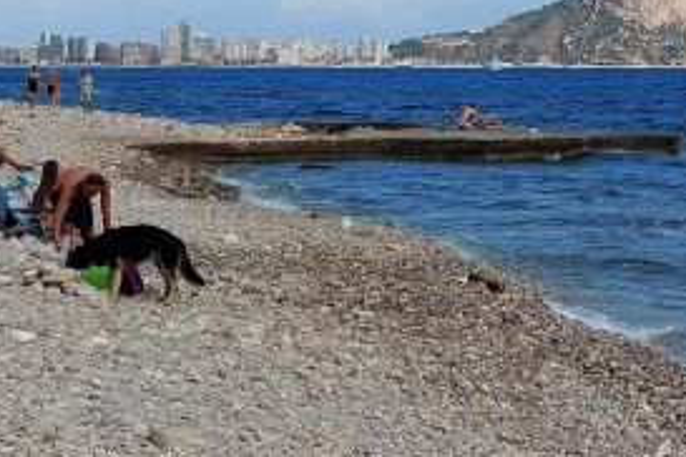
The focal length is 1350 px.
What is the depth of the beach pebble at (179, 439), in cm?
891.8
